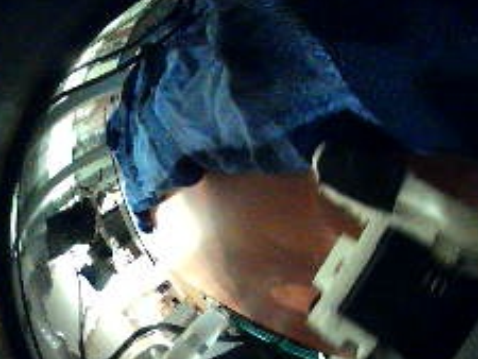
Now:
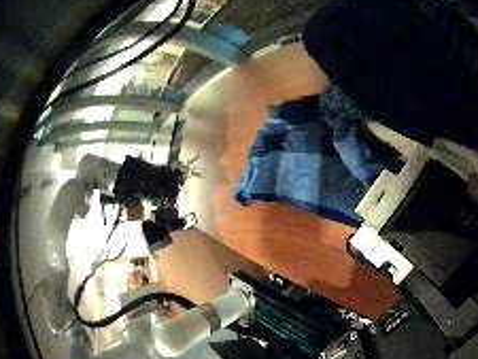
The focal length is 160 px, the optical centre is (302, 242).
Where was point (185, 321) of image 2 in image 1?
[174, 353]
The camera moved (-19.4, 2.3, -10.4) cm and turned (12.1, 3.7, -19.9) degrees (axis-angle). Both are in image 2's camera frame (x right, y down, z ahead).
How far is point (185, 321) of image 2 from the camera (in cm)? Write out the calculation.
Same point in image 1: (174, 353)
Lens distortion: too large to triangulate
Estimated depth ≈ 35.0 cm
